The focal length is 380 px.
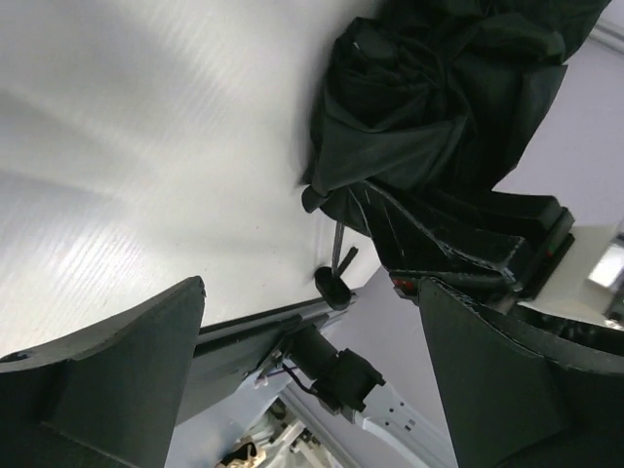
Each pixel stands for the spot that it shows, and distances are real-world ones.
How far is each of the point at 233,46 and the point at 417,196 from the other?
13.6 cm

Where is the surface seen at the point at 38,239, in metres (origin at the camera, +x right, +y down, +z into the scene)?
(-0.101, -0.001, 0.143)

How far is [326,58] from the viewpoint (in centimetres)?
20.2

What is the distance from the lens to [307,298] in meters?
0.532

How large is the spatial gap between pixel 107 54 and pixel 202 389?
376 millimetres

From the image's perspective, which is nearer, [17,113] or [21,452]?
[21,452]

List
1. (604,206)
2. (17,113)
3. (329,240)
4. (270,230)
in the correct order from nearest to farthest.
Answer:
(17,113) < (270,230) < (329,240) < (604,206)

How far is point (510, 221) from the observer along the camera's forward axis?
0.211 m

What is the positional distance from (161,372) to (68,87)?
90 mm

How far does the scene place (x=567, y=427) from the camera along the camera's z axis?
0.064m

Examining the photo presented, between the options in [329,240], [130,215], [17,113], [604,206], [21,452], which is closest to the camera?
[21,452]

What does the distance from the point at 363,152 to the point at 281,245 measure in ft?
0.444

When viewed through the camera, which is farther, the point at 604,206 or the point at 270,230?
the point at 604,206

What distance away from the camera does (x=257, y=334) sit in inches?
17.53

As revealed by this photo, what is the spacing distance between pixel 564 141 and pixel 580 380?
2.893ft

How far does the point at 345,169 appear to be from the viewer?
0.716 ft

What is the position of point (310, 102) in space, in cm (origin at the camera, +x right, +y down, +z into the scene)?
(0.0, -7.9, 21.8)

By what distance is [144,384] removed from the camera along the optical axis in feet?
0.322

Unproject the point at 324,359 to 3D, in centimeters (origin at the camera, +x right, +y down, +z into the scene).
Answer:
(2.1, 17.2, 56.8)

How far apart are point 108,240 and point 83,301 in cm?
3.8

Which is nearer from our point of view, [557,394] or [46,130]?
[557,394]

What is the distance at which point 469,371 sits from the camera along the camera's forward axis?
0.104 metres

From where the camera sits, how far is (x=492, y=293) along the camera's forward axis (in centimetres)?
20.3
